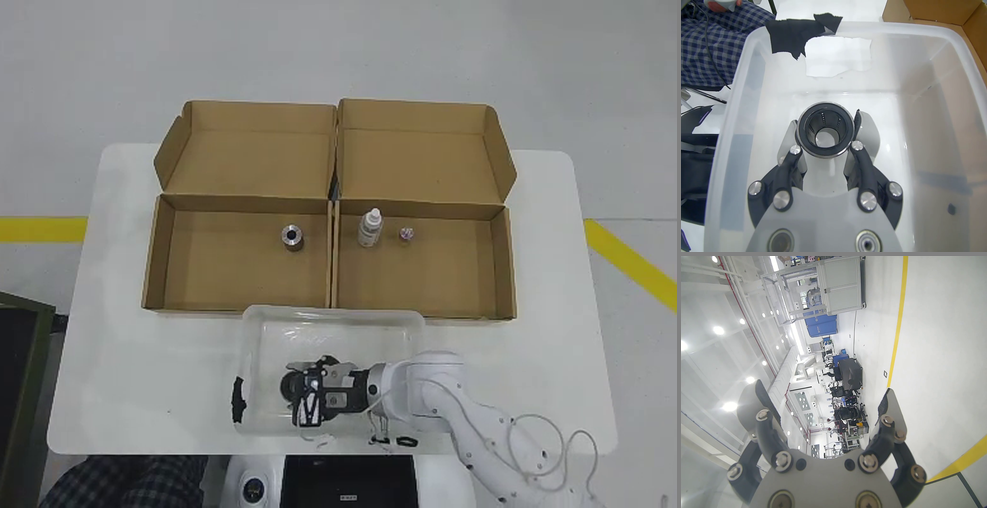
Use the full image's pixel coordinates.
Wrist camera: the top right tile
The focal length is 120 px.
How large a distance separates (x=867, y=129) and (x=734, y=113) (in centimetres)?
10.2

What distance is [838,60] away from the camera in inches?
5.03

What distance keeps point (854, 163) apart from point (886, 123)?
115 mm

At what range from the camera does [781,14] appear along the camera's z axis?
0.26 meters

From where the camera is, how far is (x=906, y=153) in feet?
0.52

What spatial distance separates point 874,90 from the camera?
18.2 cm

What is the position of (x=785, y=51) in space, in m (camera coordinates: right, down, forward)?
(-0.045, -0.073, 0.118)

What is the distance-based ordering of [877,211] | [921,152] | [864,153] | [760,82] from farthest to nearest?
[921,152] > [760,82] > [864,153] > [877,211]

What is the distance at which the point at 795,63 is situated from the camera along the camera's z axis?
134 mm

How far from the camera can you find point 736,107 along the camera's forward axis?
81 mm

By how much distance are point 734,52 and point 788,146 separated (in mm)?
359

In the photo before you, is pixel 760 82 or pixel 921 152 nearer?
pixel 760 82

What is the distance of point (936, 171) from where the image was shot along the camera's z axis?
0.11 metres

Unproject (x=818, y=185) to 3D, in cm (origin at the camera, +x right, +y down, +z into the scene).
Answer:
(-1.3, 8.6, 15.2)

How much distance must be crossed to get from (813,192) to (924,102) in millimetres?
180

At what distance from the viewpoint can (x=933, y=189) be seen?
4.44 inches

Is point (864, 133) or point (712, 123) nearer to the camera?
point (864, 133)
